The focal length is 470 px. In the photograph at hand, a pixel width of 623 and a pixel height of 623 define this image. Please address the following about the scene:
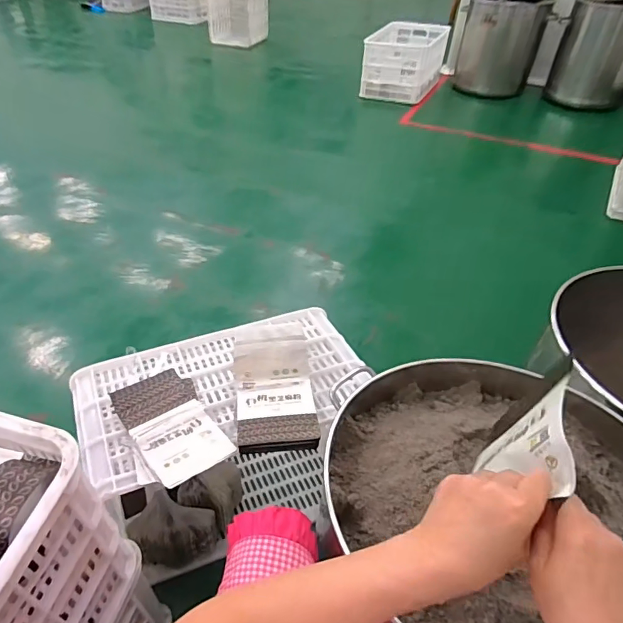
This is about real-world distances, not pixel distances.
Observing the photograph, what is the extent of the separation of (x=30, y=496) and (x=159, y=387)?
0.44 metres

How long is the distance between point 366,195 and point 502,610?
6.131 ft

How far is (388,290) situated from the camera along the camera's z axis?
6.328ft

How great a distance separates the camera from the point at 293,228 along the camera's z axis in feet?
7.07

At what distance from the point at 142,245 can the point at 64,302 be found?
19.04 inches

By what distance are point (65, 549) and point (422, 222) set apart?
1.81 m

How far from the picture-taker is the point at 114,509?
1012 mm

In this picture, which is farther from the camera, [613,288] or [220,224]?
[220,224]

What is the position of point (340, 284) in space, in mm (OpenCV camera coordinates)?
(104, -99, 1940)

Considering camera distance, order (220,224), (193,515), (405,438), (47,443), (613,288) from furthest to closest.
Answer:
(220,224) > (613,288) > (193,515) > (405,438) > (47,443)

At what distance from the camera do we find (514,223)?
1906 millimetres

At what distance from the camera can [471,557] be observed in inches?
13.28

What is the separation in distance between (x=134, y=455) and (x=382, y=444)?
417 millimetres

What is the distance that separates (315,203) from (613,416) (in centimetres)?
168.8

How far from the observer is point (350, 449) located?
0.77m

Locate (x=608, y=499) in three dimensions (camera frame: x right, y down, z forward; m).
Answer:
(0.418, 0.271, 0.681)

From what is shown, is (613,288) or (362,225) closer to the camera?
(613,288)

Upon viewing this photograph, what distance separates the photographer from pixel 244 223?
218.8cm

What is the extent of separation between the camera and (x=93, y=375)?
0.91m

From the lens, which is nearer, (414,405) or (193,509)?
(414,405)

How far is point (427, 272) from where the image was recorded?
192.1cm

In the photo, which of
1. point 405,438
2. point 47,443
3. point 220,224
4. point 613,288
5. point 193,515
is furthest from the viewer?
point 220,224

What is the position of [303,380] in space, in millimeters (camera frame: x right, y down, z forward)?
(-19, 133, 873)
